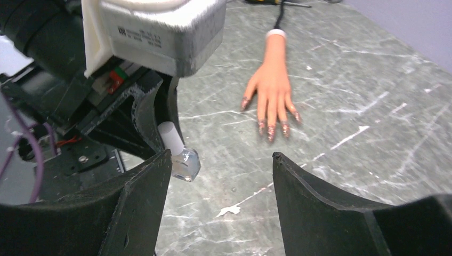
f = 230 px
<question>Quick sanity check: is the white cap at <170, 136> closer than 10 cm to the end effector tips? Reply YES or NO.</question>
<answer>YES</answer>
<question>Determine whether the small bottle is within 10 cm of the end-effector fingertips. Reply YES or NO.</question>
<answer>YES</answer>
